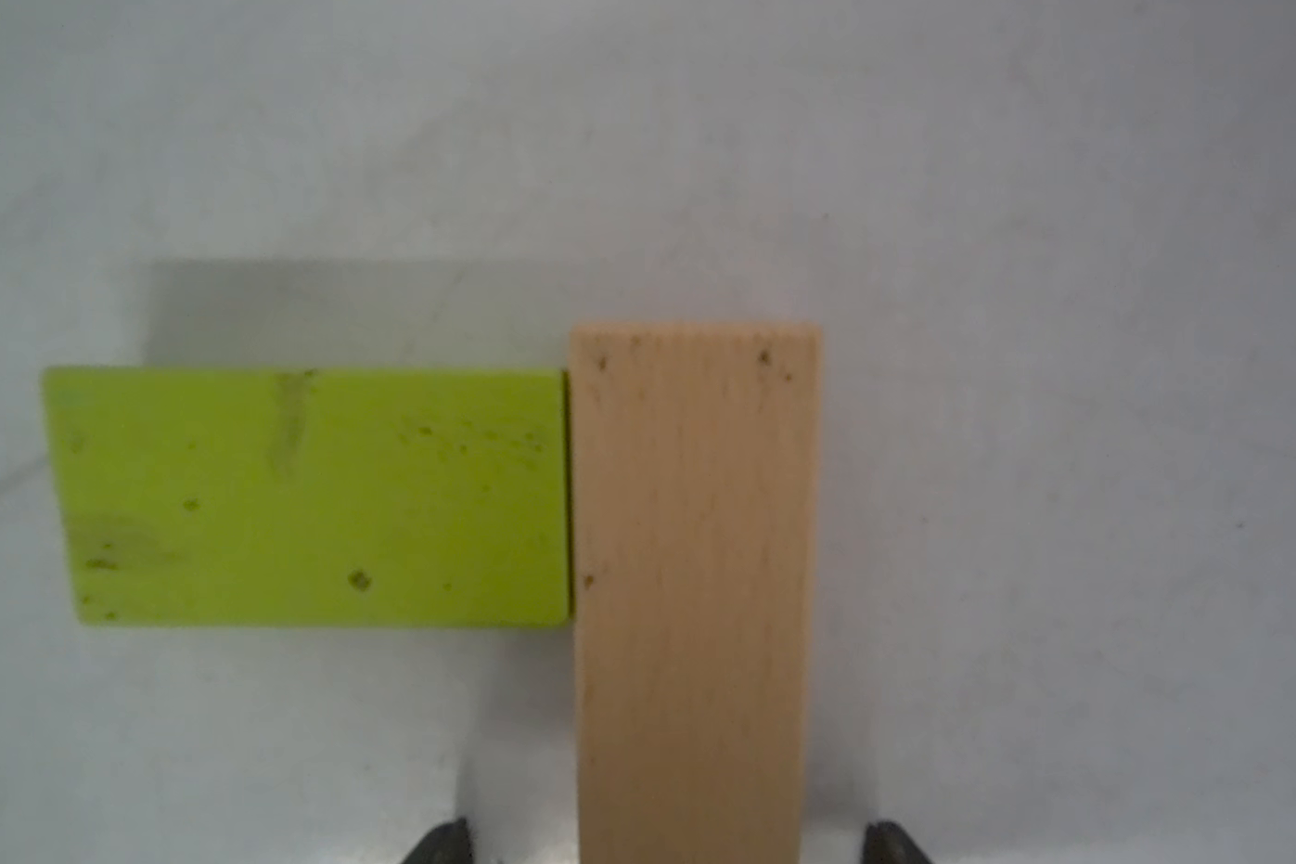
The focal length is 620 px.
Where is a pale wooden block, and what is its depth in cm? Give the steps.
Pixel: (692, 399)
Endpoints: (576, 676), (805, 676)
Apparent size = 805 - 576 = 229 px
Physical size ≈ 2.9 cm
Depth = focal length × physical size / apparent size = 620 × 2.9 / 229 = 7.9 cm
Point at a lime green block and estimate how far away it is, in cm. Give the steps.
Pixel: (259, 496)
Endpoints: (58, 496), (566, 496)
Apparent size = 566 - 58 = 508 px
Physical size ≈ 5.8 cm
Depth = focal length × physical size / apparent size = 620 × 5.8 / 508 = 7.1 cm
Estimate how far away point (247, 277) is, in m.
0.081
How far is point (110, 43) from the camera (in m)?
0.076
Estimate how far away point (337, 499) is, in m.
0.073
